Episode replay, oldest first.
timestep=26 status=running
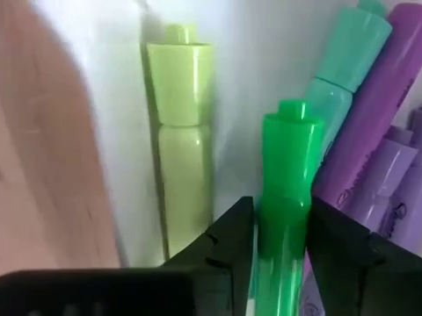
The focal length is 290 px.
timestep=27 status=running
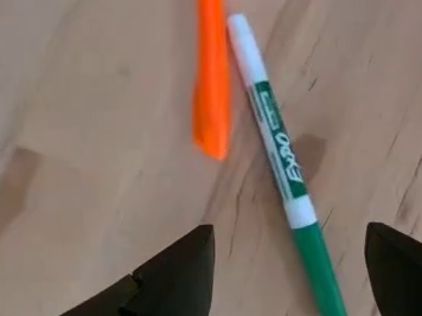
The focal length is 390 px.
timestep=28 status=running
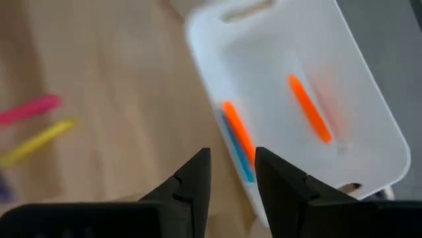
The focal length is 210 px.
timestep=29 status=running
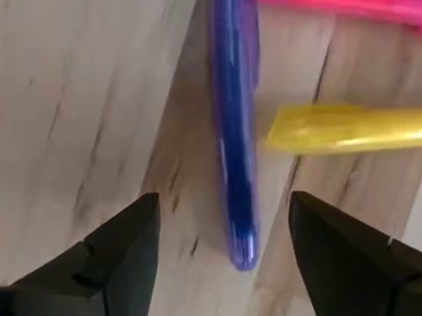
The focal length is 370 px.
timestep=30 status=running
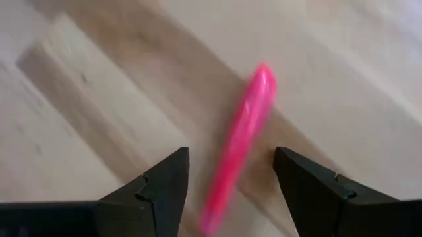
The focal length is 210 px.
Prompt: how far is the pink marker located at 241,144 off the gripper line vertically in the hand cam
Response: 1 centimeter up

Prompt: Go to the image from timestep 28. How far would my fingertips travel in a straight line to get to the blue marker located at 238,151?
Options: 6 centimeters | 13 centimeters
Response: 13 centimeters

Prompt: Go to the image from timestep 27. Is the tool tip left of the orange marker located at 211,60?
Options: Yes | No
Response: No

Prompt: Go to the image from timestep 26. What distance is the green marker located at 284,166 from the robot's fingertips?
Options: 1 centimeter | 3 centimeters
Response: 3 centimeters

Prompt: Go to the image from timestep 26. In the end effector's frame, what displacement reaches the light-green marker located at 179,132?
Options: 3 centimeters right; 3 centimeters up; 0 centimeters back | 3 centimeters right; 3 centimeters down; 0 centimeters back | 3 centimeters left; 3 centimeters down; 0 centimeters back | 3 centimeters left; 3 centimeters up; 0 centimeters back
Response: 3 centimeters left; 3 centimeters up; 0 centimeters back

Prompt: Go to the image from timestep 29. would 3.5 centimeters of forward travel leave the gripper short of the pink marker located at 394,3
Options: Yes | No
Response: No

